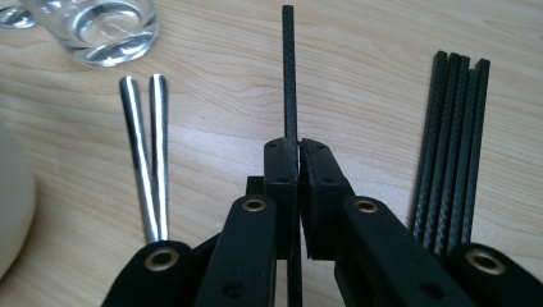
Q: Which of the spot at pixel column 497, row 246 or the spot at pixel column 172, row 266 is the shorter distance from the camera?
A: spot at pixel column 172, row 266
Q: Which sits closer to the camera, the spot at pixel column 384, row 59 or the spot at pixel column 147, row 239, in this frame?
A: spot at pixel column 147, row 239
Q: If I'm looking through this camera, how far away is the spot at pixel column 397, row 200 (cm)? Number only.
A: 14.2
Q: the depth at the spot at pixel column 447, row 200 (cm)? Number only.
A: 13.9
Q: Need depth of the spot at pixel column 22, row 248 from the camera. Use cm. Number only.
A: 12.7
